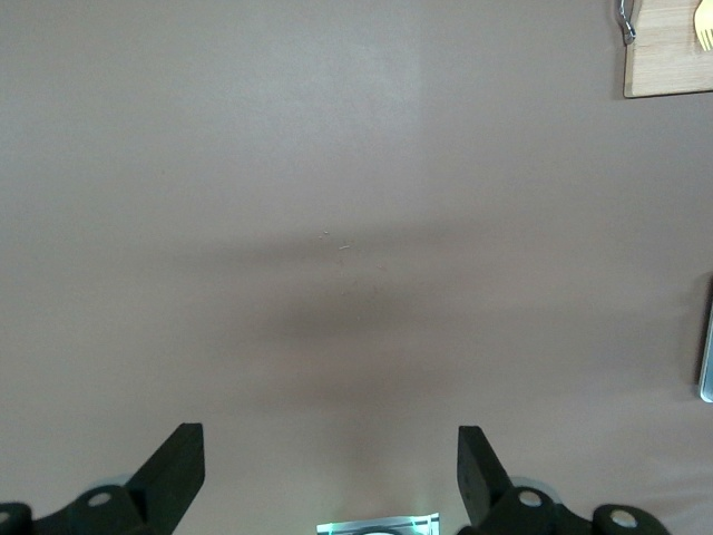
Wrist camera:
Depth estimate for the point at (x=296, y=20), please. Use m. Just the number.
0.479
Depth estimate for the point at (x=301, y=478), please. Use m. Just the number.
0.658
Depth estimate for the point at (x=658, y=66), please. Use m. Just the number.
0.512
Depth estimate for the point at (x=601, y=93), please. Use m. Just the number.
0.521
